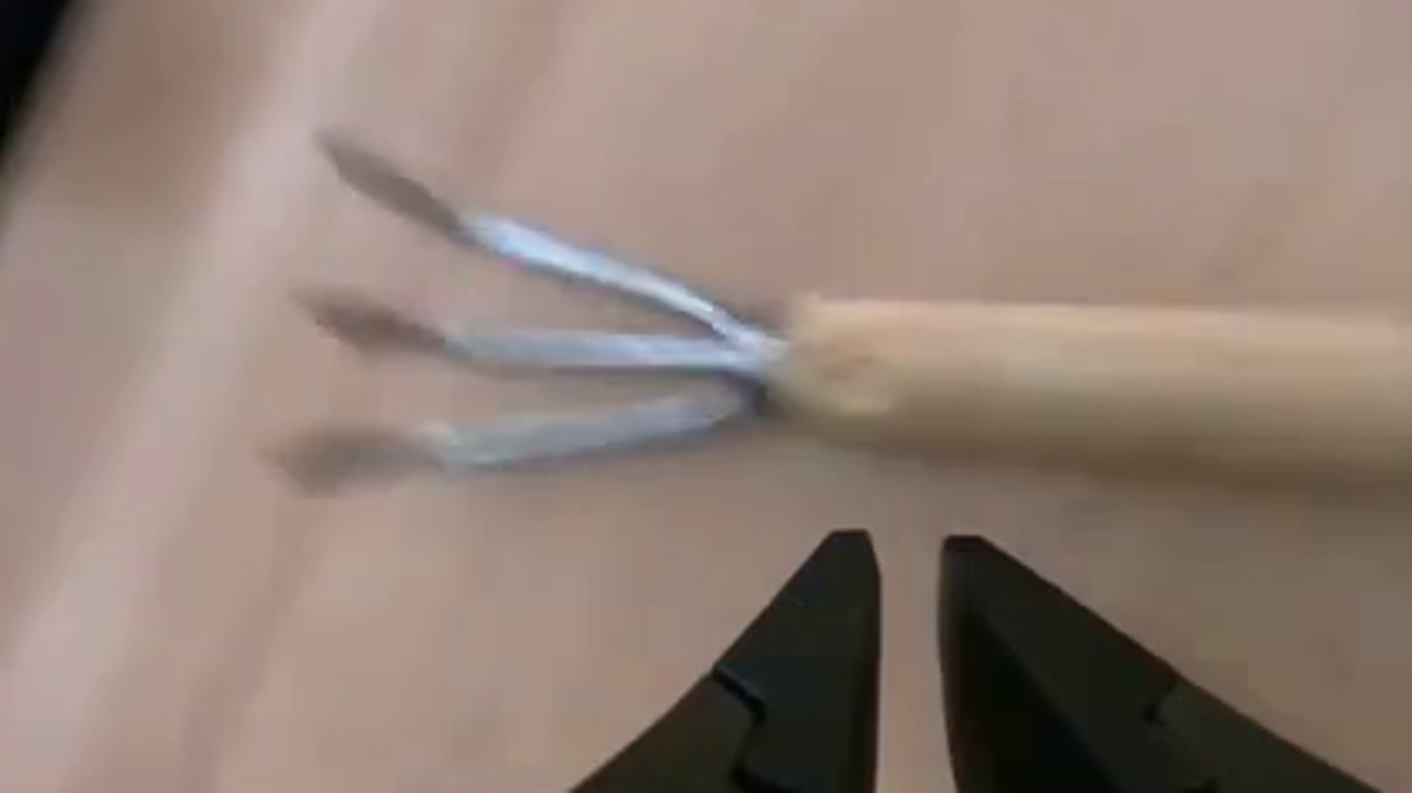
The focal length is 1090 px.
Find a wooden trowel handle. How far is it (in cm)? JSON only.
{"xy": [1380, 399], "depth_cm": 11.6}
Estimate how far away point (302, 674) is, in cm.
16.0
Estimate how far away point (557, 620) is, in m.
0.148
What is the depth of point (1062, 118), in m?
0.131
